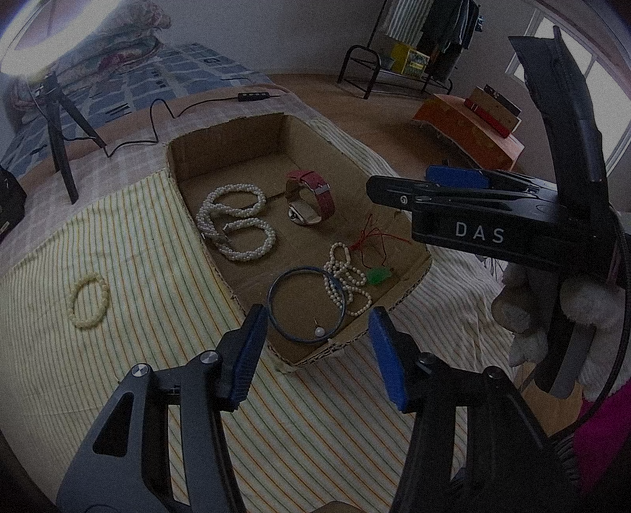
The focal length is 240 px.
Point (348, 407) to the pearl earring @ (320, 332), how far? approximately 7.3 centimeters
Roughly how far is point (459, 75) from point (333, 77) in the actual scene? approximately 160.8 centimeters
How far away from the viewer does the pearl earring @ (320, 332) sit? approximately 19.8 centimeters
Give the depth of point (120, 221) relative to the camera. approximately 21.0 centimeters
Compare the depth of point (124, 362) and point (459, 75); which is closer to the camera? point (124, 362)
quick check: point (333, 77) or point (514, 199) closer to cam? point (514, 199)
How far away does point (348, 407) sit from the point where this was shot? approximately 17.3 centimeters
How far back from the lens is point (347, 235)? approximately 26.7 centimeters
